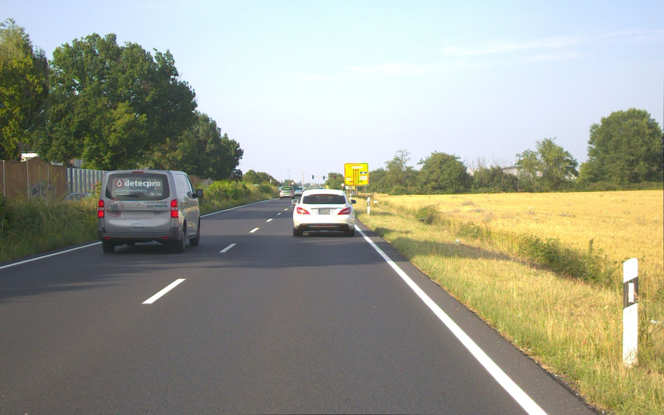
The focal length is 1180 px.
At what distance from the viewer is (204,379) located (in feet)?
30.7

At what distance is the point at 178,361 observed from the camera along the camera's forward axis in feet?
33.8

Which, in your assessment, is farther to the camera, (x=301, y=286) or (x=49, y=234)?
(x=49, y=234)

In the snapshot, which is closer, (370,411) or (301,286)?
(370,411)

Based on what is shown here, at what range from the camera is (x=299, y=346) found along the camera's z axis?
36.6 feet

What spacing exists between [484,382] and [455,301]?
6453mm

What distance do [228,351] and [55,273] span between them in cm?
993

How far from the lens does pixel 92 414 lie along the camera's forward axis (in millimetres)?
7803

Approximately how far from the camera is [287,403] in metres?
8.26

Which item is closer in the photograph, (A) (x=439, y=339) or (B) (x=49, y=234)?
(A) (x=439, y=339)

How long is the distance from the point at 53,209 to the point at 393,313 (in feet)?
62.6

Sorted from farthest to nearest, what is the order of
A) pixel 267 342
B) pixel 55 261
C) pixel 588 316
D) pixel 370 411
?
pixel 55 261 > pixel 588 316 > pixel 267 342 > pixel 370 411

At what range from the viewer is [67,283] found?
18118mm

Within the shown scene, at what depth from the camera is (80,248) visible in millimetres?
27788

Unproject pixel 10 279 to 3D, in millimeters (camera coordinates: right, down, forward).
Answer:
(-5039, 1194, 18691)

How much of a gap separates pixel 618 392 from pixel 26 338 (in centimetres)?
595

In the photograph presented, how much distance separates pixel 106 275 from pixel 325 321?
286 inches

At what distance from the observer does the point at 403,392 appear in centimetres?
869

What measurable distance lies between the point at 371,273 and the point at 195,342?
8.91 meters

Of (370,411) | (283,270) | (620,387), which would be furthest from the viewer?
(283,270)

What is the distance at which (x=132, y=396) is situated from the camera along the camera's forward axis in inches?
337

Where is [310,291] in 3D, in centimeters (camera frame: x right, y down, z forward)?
(-27, 123, 1655)

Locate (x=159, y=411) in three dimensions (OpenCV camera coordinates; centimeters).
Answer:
(-115, 140, 802)
